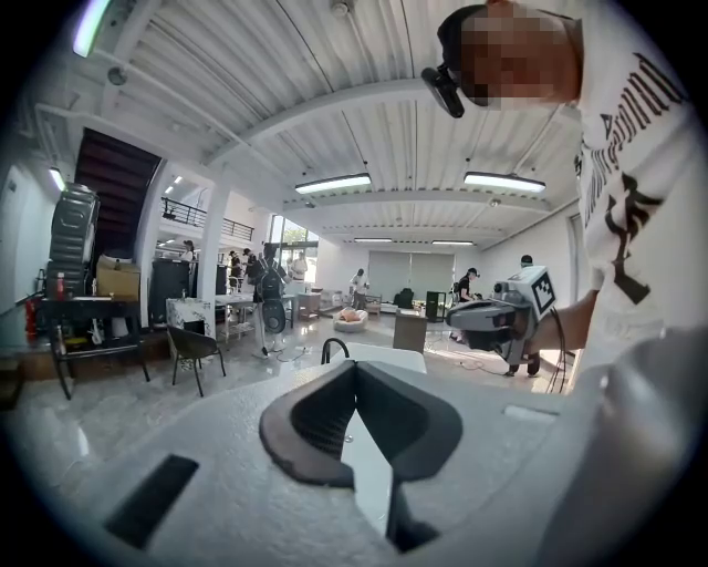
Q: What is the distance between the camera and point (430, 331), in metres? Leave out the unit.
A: 3.97
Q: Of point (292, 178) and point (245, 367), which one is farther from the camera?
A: point (292, 178)
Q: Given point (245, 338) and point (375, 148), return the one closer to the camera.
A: point (375, 148)
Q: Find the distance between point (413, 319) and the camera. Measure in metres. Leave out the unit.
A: 2.38
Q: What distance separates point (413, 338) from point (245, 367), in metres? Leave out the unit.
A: 2.36
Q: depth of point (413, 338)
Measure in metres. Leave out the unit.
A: 2.36
